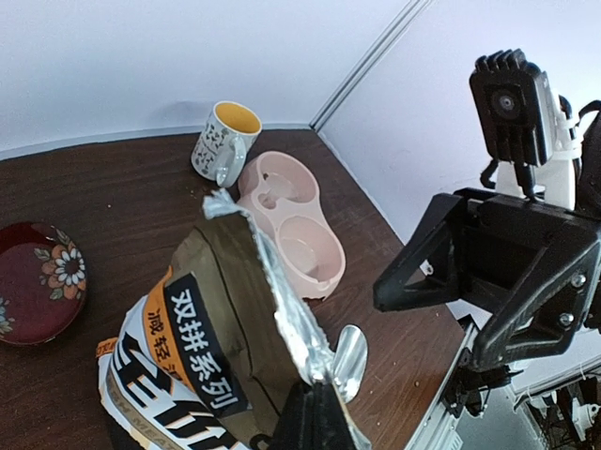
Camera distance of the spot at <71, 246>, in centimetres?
31.6 cm.
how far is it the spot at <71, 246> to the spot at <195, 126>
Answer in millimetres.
381 mm.
